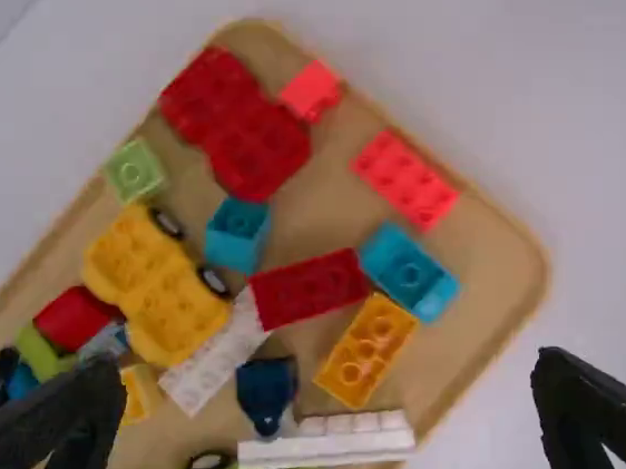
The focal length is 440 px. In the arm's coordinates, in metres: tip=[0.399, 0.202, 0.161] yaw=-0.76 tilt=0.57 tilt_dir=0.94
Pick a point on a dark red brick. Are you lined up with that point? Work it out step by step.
Dark red brick: at (309, 291)
Going straight down, the gripper lands at: (351, 305)
Gap right in the picture ≈ -0.025 m
Gap up in the picture ≈ 0.008 m
Picture right, in the arm's axes = (cos(yaw), sin(yaw)) = (cos(-0.76), sin(-0.76)) = (0.725, -0.689)
Picture up, in the arm's axes = (-sin(yaw), cos(yaw)) = (0.689, 0.725)
Move = gap right · picture right + gap up · picture up = -0.025 · (0.725, -0.689) + 0.008 · (0.689, 0.725) = (-0.013, 0.023) m
Target = tip + move = (0.399, 0.202) + (-0.013, 0.023) = (0.386, 0.225) m
Length of the move = √((-0.013)² + 0.023²) = 0.026 m
Lined up (within 0.02 m)? 0.026 ≥ 0.02, so no
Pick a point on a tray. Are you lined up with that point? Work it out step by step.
Tray: at (496, 246)
Going straight down, the gripper lands at: (351, 305)
Gap right in the picture ≈ 0.091 m
Gap up in the picture ≈ 0.034 m
Picture right, in the arm's axes = (cos(yaw), sin(yaw)) = (cos(-0.76), sin(-0.76)) = (0.725, -0.689)
Picture up, in the arm's axes = (-sin(yaw), cos(yaw)) = (0.689, 0.725)
Move = gap right · picture right + gap up · picture up = 0.091 · (0.725, -0.689) + 0.034 · (0.689, 0.725) = (0.089, -0.038) m
Target = tip + move = (0.399, 0.202) + (0.089, -0.038) = (0.488, 0.164) m
Length of the move = √(0.089² + (-0.038)²) = 0.097 m
Lined up (within 0.02 m)? 0.097 ≥ 0.02, so no
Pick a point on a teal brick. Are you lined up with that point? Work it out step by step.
Teal brick: at (409, 270)
Going straight down, the gripper lands at: (351, 305)
Gap right in the picture ≈ 0.034 m
Gap up in the picture ≈ 0.020 m
Picture right, in the arm's axes = (cos(yaw), sin(yaw)) = (cos(-0.76), sin(-0.76)) = (0.725, -0.689)
Picture up, in the arm's axes = (-sin(yaw), cos(yaw)) = (0.689, 0.725)
Move = gap right · picture right + gap up · picture up = 0.034 · (0.725, -0.689) + 0.020 · (0.689, 0.725) = (0.038, -0.009) m
Target = tip + move = (0.399, 0.202) + (0.038, -0.009) = (0.437, 0.193) m
Length of the move = √(0.038² + (-0.009)²) = 0.039 m
Lined up (within 0.02 m)? 0.039 ≥ 0.02, so no
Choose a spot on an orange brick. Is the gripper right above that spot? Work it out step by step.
Orange brick: at (368, 349)
Going straight down, the gripper lands at: (351, 305)
Gap right in the picture ≈ 0.010 m
Gap up in the picture ≈ -0.026 m
Picture right, in the arm's axes = (cos(yaw), sin(yaw)) = (cos(-0.76), sin(-0.76)) = (0.725, -0.689)
Picture up, in the arm's axes = (-sin(yaw), cos(yaw)) = (0.689, 0.725)
Move = gap right · picture right + gap up · picture up = 0.010 · (0.725, -0.689) + (-0.026) · (0.689, 0.725) = (-0.011, -0.026) m
Target = tip + move = (0.399, 0.202) + (-0.011, -0.026) = (0.388, 0.176) m
Length of the move = √((-0.011)² + (-0.026)²) = 0.028 m
Lined up (within 0.02 m)? 0.028 ≥ 0.02, so no
